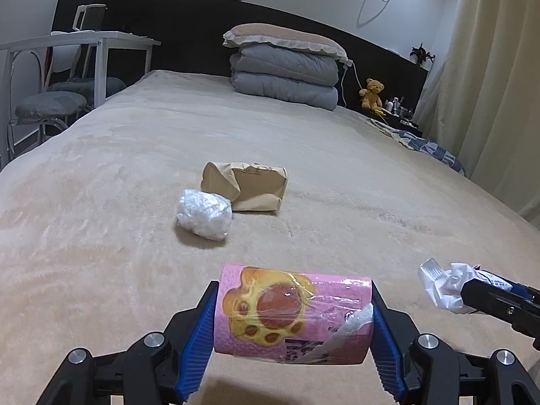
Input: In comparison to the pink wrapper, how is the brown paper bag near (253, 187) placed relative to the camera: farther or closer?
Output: farther
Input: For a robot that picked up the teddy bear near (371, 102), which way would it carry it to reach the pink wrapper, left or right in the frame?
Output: left
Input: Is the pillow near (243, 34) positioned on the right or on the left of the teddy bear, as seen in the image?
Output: left
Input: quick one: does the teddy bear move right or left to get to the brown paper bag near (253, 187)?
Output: left
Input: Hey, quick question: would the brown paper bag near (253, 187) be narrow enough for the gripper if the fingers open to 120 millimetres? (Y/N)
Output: Y
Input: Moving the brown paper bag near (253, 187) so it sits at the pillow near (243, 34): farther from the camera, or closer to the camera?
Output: farther
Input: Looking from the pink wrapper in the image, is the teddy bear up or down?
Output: up
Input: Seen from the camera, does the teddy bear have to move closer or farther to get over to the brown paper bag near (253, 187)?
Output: closer
